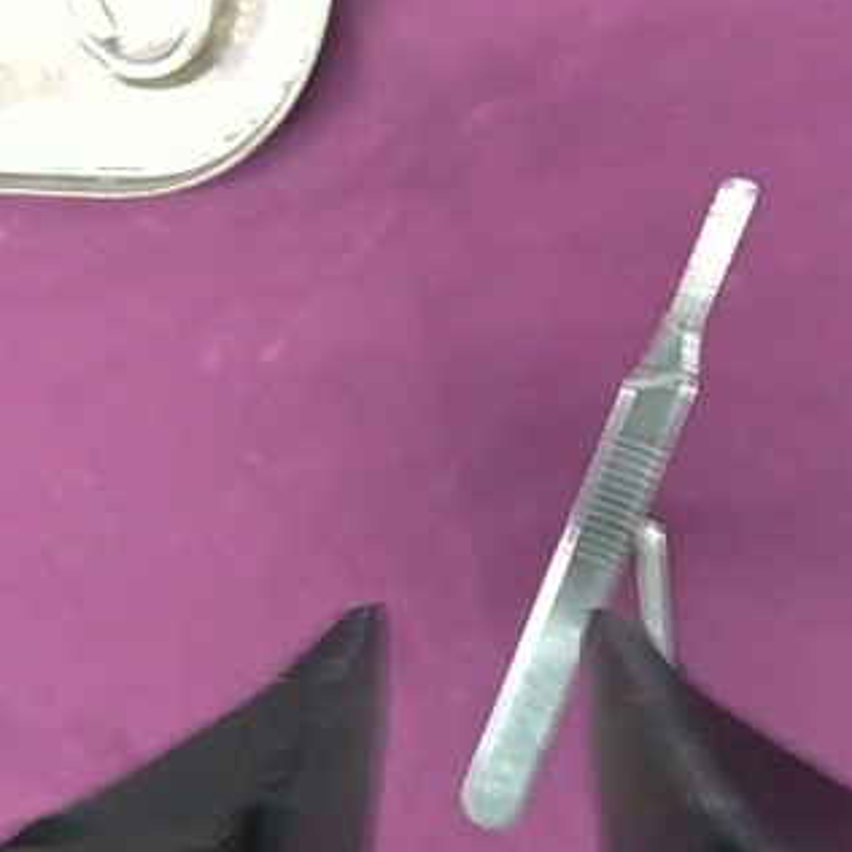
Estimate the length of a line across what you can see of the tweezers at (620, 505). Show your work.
Physical span: about 1.2 cm
Endpoints: (580, 489), (645, 515)
Apparent span = sqrt((645 - 580)^2 + (515 - 489)^2) = 70 px
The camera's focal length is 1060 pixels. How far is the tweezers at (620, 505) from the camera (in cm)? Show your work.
Distance from the camera = focal length * physical span / apparent span = 1060 * 1.2 / 70 = 18.2 cm
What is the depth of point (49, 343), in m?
0.180
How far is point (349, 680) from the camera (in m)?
0.114
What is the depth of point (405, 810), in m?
0.204
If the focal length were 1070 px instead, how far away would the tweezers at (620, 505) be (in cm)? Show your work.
Distance from the camera = focal length * physical span / apparent span = 1070 * 1.2 / 70 = 18.3 cm
